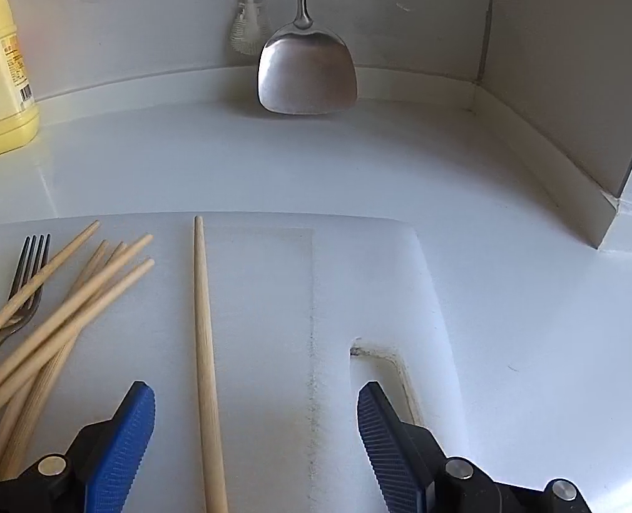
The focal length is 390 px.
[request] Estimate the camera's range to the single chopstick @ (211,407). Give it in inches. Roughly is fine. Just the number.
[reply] 5
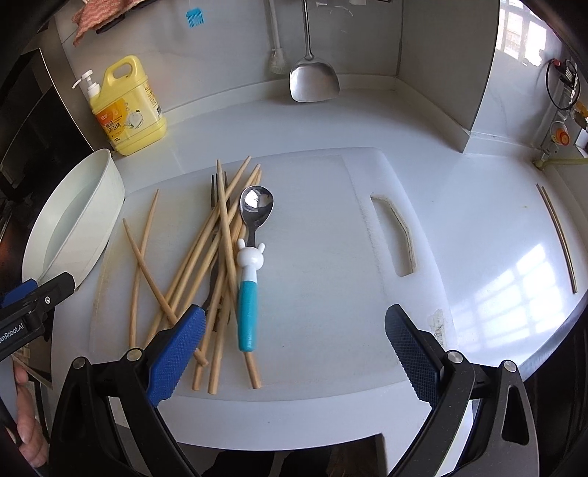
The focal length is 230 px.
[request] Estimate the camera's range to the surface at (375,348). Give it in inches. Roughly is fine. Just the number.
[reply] 6
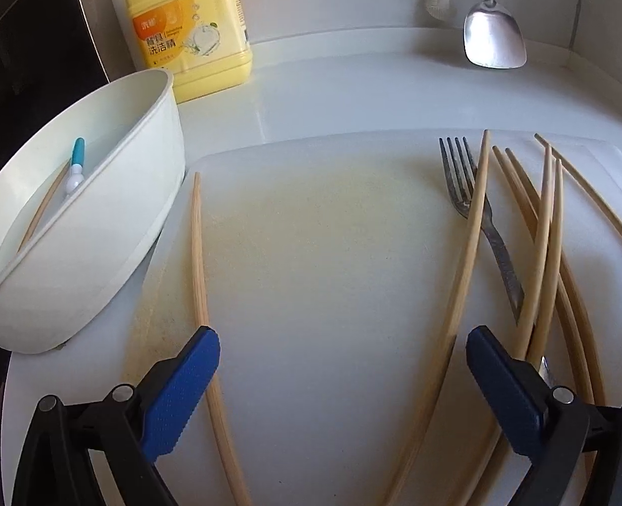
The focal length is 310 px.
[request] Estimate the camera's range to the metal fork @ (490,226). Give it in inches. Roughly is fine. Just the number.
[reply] 6
